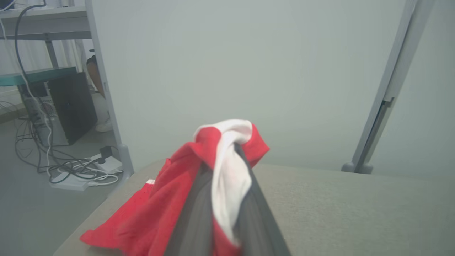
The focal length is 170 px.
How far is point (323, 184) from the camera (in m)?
0.361
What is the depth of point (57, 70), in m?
1.127
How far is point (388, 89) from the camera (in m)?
0.559
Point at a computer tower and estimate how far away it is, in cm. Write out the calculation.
Position in the image: (62, 92)
Endpoints: (51, 79), (68, 144)
Apparent span = √((68 - 51)² + (144 - 79)²) = 67 px
Actual span ≈ 46.1 cm
Distance from the camera = focal length × actual span / apparent span = 170 × 46.1 / 67 = 117.0 cm
